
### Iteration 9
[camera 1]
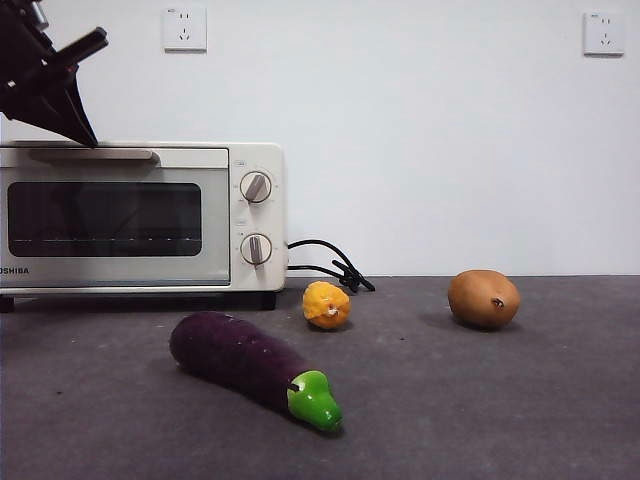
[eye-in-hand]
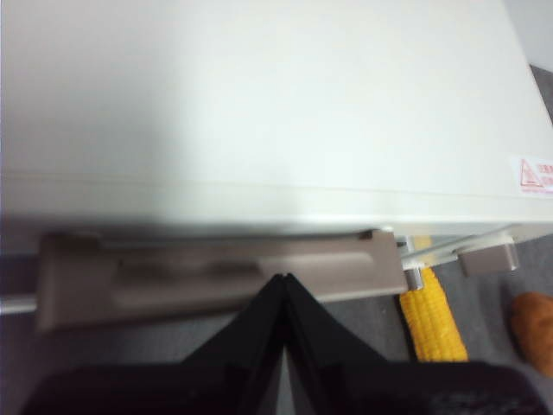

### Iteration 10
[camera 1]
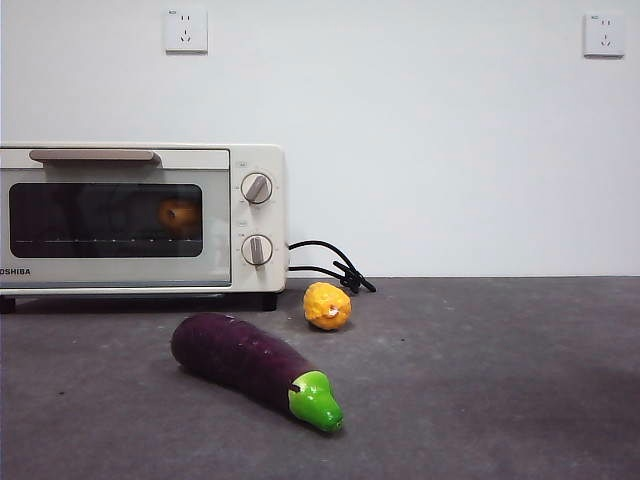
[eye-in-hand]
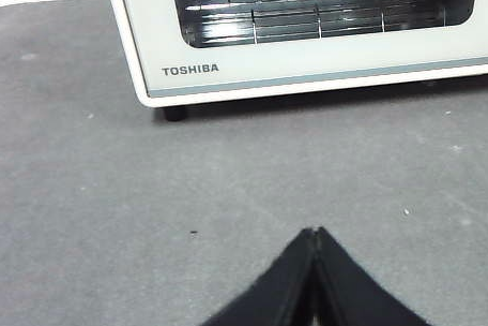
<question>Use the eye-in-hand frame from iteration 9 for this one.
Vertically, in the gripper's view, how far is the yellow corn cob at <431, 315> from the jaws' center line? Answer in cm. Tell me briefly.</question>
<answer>Looks like 15.9cm down.</answer>
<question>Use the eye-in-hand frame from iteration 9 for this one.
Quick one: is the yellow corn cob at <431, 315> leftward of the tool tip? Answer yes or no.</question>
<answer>No</answer>
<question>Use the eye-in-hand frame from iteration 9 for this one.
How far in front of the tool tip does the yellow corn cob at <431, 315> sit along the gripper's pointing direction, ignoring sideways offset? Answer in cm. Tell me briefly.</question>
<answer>About 21.5cm, forward only.</answer>
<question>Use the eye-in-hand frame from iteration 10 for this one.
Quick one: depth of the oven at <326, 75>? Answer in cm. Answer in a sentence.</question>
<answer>The oven at <326, 75> sits about 38.7cm away.</answer>
